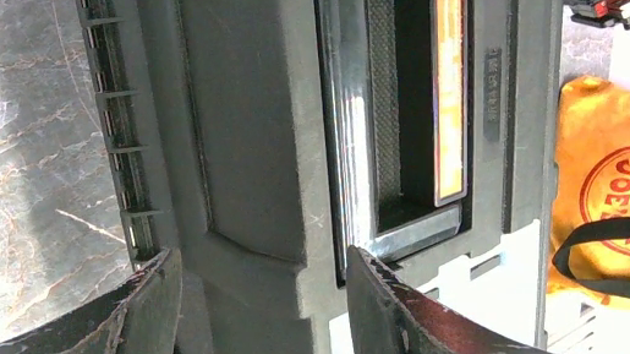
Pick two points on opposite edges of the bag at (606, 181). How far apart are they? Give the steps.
Real span ≈ 27.8 cm
Opposite edges: (599, 302), (613, 85)
Apparent span = √((613 - 599)² + (302 - 85)²) = 217 px
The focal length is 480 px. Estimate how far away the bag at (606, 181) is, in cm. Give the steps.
Distance from the camera = focal length · real span / apparent span = 480 · 27.8 / 217 = 61.5 cm
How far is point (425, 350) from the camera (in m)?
0.076
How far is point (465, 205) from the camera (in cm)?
20.4
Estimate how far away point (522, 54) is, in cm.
20.0
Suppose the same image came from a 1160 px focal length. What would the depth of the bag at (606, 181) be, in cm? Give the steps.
Distance from the camera = focal length · real span / apparent span = 1160 · 27.8 / 217 = 148.6 cm
